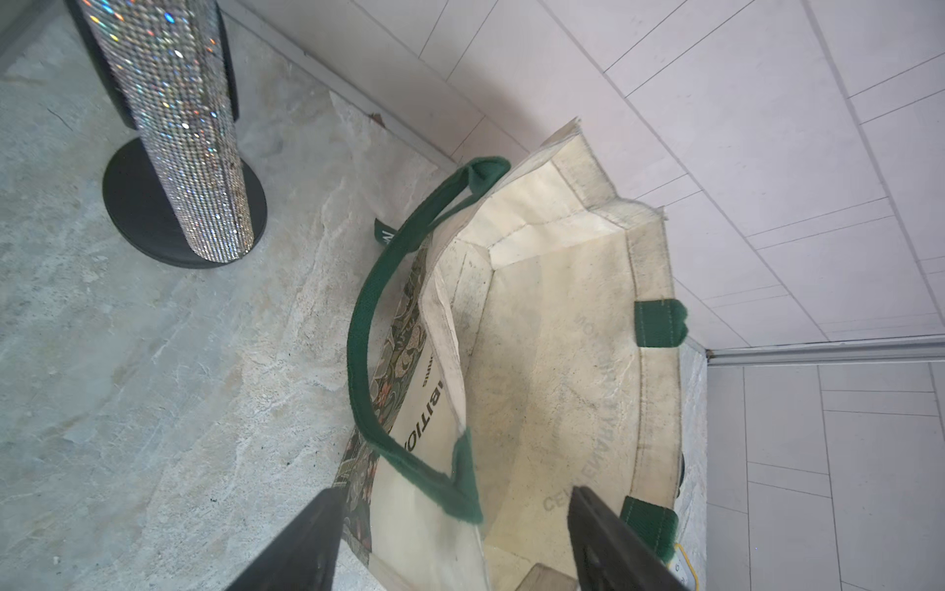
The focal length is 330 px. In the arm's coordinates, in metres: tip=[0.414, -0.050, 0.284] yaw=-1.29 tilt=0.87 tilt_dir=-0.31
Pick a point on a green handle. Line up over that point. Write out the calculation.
Green handle: pixel (362, 325)
Going straight down, the gripper lands at: (308, 418)
Error right in the picture ≈ 0.017 m
Error up in the picture ≈ 0.071 m
Picture right, in the arm's axes = (cos(yaw), sin(yaw)) = (cos(-1.29), sin(-1.29)) = (0.277, -0.961)
Picture up, in the arm's axes = (-sin(yaw), cos(yaw)) = (0.961, 0.277)
Move = error right × picture right + error up × picture up = 0.017 × (0.277, -0.961) + 0.071 × (0.961, 0.277) = (0.073, 0.003) m
Target = tip + move = (0.414, -0.050) + (0.073, 0.003) = (0.487, -0.047) m
Length of the move = √(0.073² + 0.003²) = 0.073 m
Lined up already (within 0.02 m)? 0.073 ≥ 0.02, so no
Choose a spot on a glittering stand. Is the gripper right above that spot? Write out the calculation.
Glittering stand: pixel (178, 128)
Going straight down, the gripper lands at: (308, 418)
Error right in the picture ≈ -0.090 m
Error up in the picture ≈ 0.125 m
Picture right, in the arm's axes = (cos(yaw), sin(yaw)) = (cos(-1.29), sin(-1.29)) = (0.277, -0.961)
Picture up, in the arm's axes = (-sin(yaw), cos(yaw)) = (0.961, 0.277)
Move = error right × picture right + error up × picture up = -0.090 × (0.277, -0.961) + 0.125 × (0.961, 0.277) = (0.095, 0.121) m
Target = tip + move = (0.414, -0.050) + (0.095, 0.121) = (0.509, 0.071) m
Length of the move = √(0.095² + 0.121²) = 0.154 m
Lined up (within 0.02 m)? 0.154 ≥ 0.02, so no
